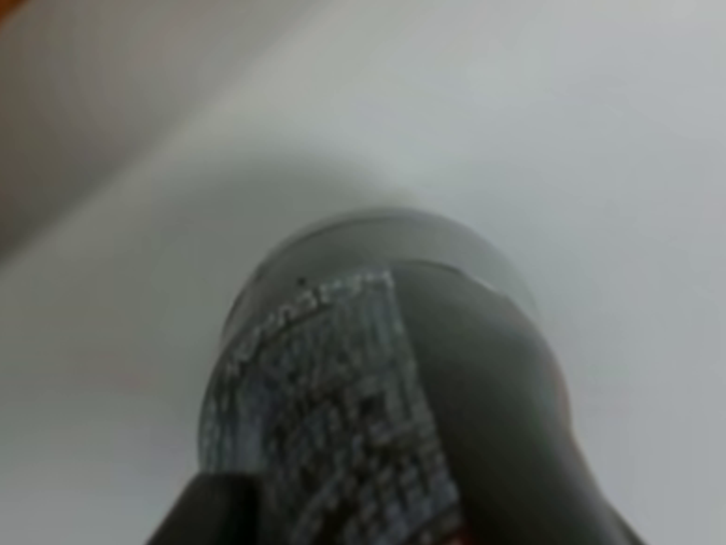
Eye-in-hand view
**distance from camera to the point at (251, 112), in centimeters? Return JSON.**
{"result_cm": 20.9}

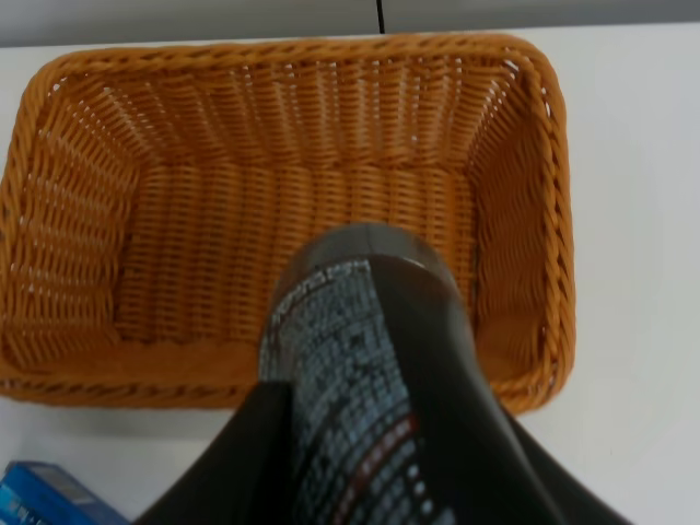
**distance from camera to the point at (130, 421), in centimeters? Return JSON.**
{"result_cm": 40.5}

